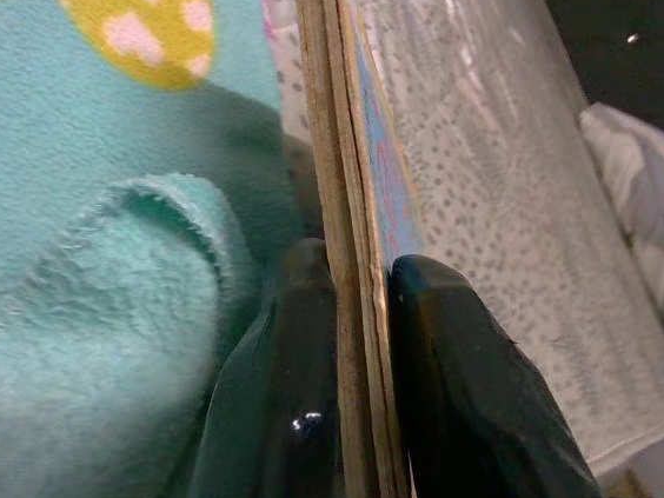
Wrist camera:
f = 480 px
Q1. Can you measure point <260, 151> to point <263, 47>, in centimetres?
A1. ~5.6 cm

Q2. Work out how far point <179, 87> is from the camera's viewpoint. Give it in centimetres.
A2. ~15.5 cm

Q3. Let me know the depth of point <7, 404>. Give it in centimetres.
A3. ~7.7 cm

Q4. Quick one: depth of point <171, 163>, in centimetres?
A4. ~13.8 cm

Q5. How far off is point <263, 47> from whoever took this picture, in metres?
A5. ~0.202 m

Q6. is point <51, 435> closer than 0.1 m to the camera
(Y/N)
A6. Y

